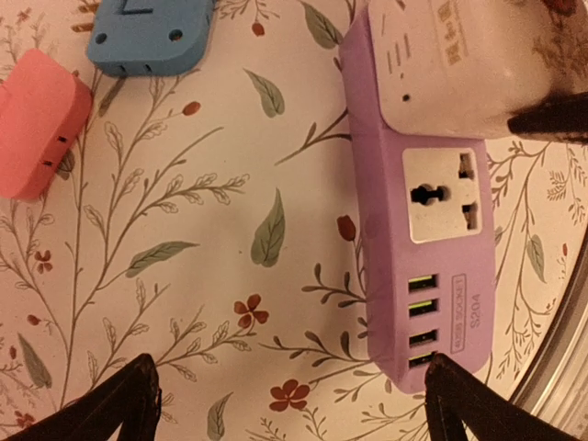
Q: Could you check if the spot at (319, 222) is closer to the camera than 70 mm? Answer yes or no.
A: No
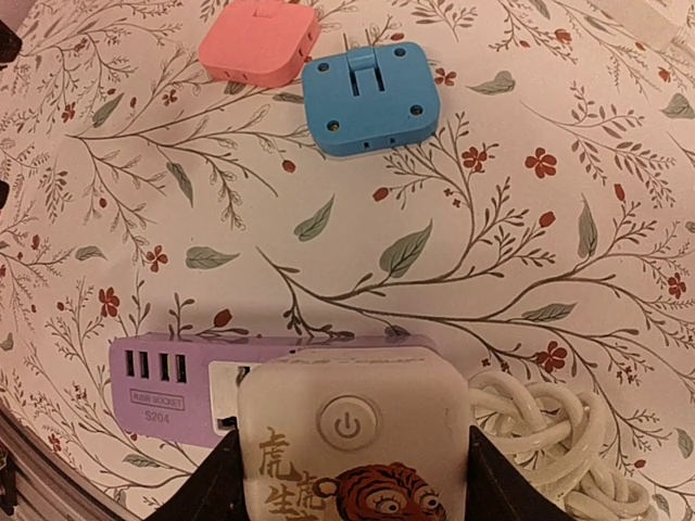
Q: Could you check if the spot at (585, 410) is closer to the camera than 200 mm? Answer yes or no.
A: Yes
